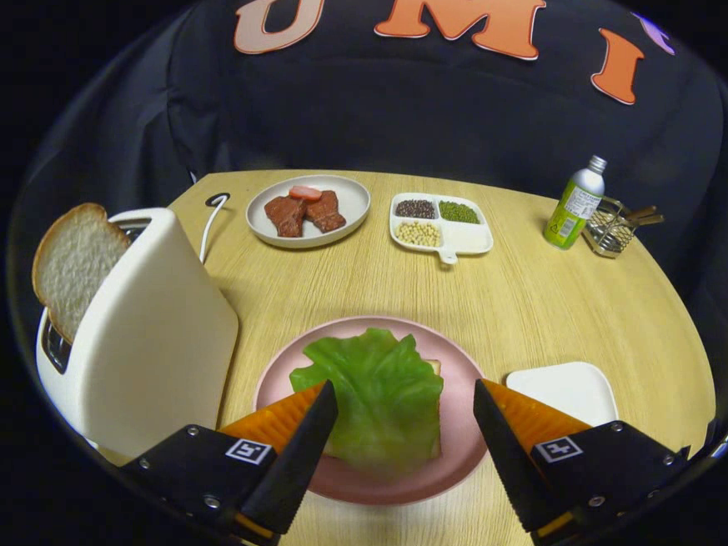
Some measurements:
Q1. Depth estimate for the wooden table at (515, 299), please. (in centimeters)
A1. 32.3 cm.

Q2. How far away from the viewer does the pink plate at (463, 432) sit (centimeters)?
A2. 19.1 cm.

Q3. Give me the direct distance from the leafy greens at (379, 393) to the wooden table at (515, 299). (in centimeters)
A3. 23.7 cm.

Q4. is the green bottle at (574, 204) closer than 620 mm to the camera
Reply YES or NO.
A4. YES.

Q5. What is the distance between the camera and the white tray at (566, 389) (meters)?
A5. 0.210 m.

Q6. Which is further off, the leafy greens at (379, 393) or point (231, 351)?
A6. Point (231, 351).

